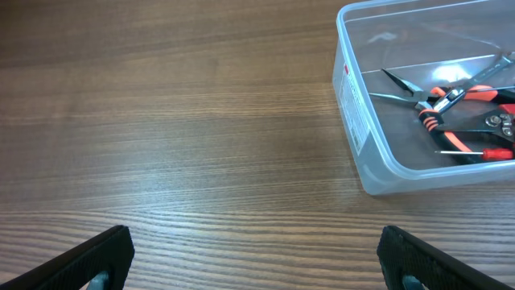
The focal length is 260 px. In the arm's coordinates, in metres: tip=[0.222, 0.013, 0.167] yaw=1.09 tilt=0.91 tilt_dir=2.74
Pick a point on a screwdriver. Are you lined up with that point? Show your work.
Screwdriver: pixel (491, 154)
Going straight down, the gripper lands at: (274, 259)
Offset right in the image ≈ 0.223 m
Offset up in the image ≈ 0.097 m
Image right, in the arm's axes = (cos(yaw), sin(yaw)) = (cos(1.09), sin(1.09)) = (0.462, 0.887)
Image up, in the arm's axes = (-sin(yaw), cos(yaw)) = (-0.887, 0.462)
Move = offset right × image right + offset up × image up = 0.223 × (0.462, 0.887) + 0.097 × (-0.887, 0.462) = (0.017, 0.243) m
New position = tip + move = (0.222, 0.013) + (0.017, 0.243) = (0.239, 0.256) m
Distance to move = √(0.017² + 0.243²) = 0.244 m
Lined up (within 0.02 m)? 0.244 ≥ 0.02, so no
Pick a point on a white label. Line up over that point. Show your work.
White label: pixel (352, 104)
Going straight down, the gripper lands at: (274, 259)
Offset right in the image ≈ 0.081 m
Offset up in the image ≈ 0.135 m
Image right, in the arm's axes = (cos(yaw), sin(yaw)) = (cos(1.09), sin(1.09)) = (0.462, 0.887)
Image up, in the arm's axes = (-sin(yaw), cos(yaw)) = (-0.887, 0.462)
Move = offset right × image right + offset up × image up = 0.081 × (0.462, 0.887) + 0.135 × (-0.887, 0.462) = (-0.082, 0.134) m
New position = tip + move = (0.222, 0.013) + (-0.082, 0.134) = (0.140, 0.147) m
Distance to move = √((-0.082)² + 0.134²) = 0.157 m
Already lined up (within 0.02 m)? 0.157 ≥ 0.02, so no
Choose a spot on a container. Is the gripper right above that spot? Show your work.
Container: pixel (435, 39)
Going straight down, the gripper lands at: (274, 259)
Offset right in the image ≈ 0.199 m
Offset up in the image ≈ 0.238 m
Image right, in the arm's axes = (cos(yaw), sin(yaw)) = (cos(1.09), sin(1.09)) = (0.462, 0.887)
Image up, in the arm's axes = (-sin(yaw), cos(yaw)) = (-0.887, 0.462)
Move = offset right × image right + offset up × image up = 0.199 × (0.462, 0.887) + 0.238 × (-0.887, 0.462) = (-0.119, 0.286) m
New position = tip + move = (0.222, 0.013) + (-0.119, 0.286) = (0.103, 0.299) m
Distance to move = √((-0.119)² + 0.286²) = 0.310 m
Lined up (within 0.02 m)? 0.310 ≥ 0.02, so no
